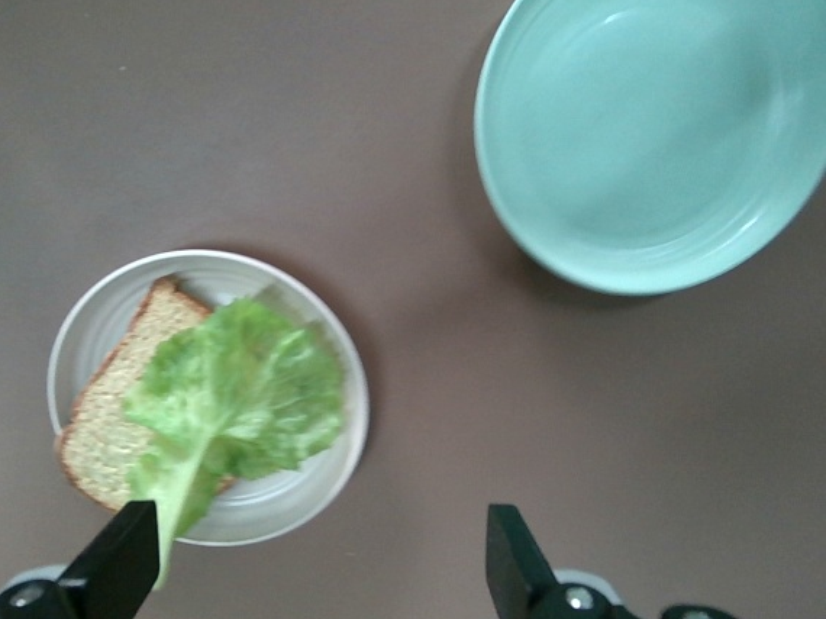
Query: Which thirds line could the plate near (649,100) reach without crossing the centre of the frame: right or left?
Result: right
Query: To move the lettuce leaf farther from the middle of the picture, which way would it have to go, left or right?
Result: left
